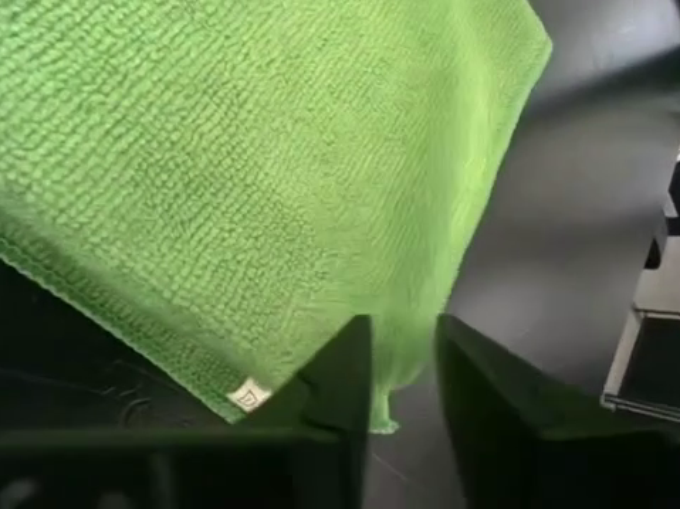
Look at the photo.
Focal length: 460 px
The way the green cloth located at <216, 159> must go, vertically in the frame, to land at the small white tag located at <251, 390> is down.
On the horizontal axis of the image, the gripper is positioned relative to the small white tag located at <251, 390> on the right.
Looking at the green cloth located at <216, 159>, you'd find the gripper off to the right in this shot.
